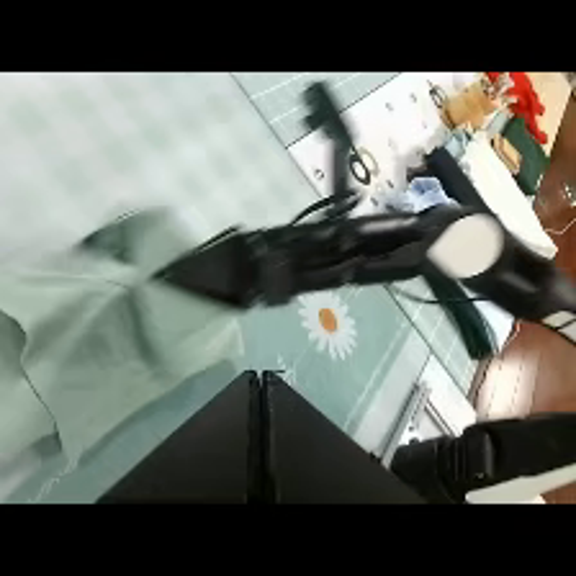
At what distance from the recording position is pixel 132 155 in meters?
0.755

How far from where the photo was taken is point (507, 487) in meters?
0.671

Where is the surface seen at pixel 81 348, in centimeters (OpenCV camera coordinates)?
(-18.1, 4.9, 59.5)

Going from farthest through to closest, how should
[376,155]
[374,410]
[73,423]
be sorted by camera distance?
[376,155], [374,410], [73,423]

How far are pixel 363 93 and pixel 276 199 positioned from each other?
0.472m

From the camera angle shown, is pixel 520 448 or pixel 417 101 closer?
pixel 520 448

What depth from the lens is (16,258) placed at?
1.953ft

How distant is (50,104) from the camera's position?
0.700 metres

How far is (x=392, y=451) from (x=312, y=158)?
1.603 ft

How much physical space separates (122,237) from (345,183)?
1.645 ft

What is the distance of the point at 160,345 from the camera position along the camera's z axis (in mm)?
674

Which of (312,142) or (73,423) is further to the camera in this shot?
(312,142)

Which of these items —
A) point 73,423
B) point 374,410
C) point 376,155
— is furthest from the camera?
point 376,155

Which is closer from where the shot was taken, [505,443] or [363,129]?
[505,443]

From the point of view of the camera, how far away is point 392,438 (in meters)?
0.875

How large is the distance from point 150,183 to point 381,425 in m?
0.459

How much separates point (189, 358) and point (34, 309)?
18.1 cm

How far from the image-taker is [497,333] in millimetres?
1193

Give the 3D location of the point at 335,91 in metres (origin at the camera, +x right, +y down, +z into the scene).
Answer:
(0.128, -0.396, 1.181)

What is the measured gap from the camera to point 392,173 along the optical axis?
3.938 feet

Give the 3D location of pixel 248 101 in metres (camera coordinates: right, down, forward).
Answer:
(-0.032, -0.309, 0.970)

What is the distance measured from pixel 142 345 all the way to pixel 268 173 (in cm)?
38.7

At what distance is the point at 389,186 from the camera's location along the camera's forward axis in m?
1.170
